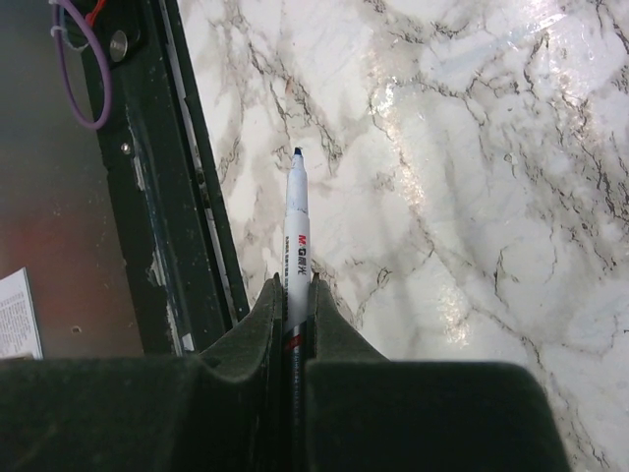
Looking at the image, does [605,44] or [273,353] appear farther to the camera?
[605,44]

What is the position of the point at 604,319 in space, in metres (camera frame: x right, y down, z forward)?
(0.144, 0.040, 0.190)

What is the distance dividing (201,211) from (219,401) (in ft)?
1.065

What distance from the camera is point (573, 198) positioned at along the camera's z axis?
19.5 centimetres

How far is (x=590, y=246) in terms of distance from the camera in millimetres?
192

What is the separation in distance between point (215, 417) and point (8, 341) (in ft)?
2.352

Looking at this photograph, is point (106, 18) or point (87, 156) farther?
point (87, 156)

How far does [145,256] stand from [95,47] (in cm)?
22.1

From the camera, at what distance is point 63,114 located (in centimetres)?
46.3

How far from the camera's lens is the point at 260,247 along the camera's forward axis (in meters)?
0.308

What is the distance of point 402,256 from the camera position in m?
0.246

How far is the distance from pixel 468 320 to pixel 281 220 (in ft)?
0.489

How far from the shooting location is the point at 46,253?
1.661 ft

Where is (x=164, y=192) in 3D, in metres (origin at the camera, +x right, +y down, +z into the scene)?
(-0.147, -0.044, 0.371)

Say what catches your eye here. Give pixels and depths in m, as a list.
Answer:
- white marker [297,211]: 0.143 m
- black frame bar [187,216]: 0.357 m

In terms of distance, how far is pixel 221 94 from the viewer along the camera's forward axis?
0.322 meters

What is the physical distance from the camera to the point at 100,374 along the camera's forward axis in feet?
0.106

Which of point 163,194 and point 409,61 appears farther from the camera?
point 163,194
